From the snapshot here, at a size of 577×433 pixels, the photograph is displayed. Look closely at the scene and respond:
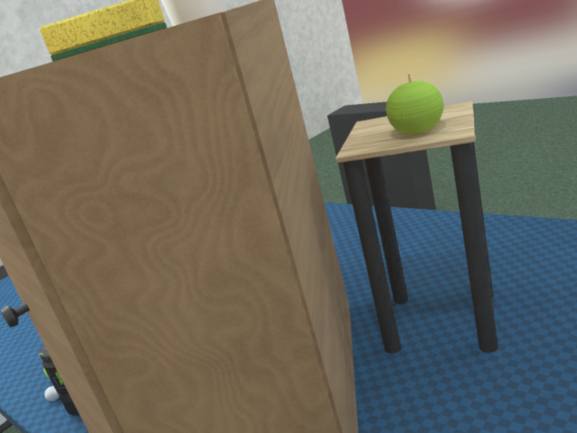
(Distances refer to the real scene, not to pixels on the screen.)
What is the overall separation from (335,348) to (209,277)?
22.1 centimetres

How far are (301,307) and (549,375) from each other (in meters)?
0.399

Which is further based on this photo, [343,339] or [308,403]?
[343,339]

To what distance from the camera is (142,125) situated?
1.374 feet

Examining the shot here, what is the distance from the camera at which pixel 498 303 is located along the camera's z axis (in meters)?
0.847

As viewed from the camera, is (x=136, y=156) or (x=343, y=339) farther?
(x=343, y=339)

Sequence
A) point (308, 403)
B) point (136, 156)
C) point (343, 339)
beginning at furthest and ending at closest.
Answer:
point (343, 339) > point (308, 403) > point (136, 156)

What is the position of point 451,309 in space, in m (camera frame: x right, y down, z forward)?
(0.258, 0.148, 0.862)

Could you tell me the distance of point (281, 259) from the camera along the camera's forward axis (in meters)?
0.458

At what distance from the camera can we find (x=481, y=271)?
0.703 metres

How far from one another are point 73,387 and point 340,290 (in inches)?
15.91

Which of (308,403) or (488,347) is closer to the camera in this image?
(308,403)

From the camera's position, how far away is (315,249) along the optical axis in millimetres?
631

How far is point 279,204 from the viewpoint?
451 mm

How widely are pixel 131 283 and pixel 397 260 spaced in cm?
51.1

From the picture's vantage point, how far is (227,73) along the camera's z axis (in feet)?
1.307

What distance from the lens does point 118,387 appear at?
529 mm

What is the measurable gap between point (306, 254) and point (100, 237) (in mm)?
202

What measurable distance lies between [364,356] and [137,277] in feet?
1.458

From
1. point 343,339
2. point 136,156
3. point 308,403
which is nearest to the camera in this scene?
point 136,156

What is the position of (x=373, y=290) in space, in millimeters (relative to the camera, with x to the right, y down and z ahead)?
(121, 105, 763)

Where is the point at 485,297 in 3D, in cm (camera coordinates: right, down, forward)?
(26.0, 10.7, 71.8)

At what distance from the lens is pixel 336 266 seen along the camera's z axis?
2.773 ft
